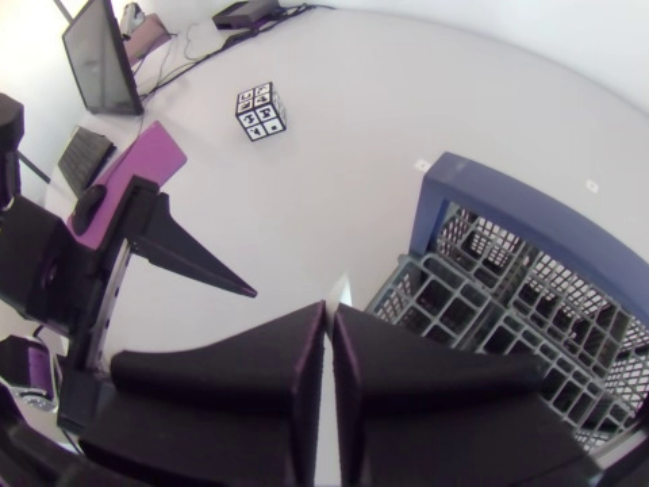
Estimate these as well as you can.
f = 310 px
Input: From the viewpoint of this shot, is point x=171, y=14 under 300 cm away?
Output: yes
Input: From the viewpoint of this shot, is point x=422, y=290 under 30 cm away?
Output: yes
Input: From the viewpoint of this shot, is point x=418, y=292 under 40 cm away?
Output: yes
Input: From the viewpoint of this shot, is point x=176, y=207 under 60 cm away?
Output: yes
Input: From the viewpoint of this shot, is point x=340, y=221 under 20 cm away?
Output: no
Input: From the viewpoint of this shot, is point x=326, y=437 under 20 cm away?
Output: no
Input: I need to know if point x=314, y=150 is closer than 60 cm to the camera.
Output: yes
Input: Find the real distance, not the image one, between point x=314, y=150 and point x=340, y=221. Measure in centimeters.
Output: The distance is about 12.5 cm.
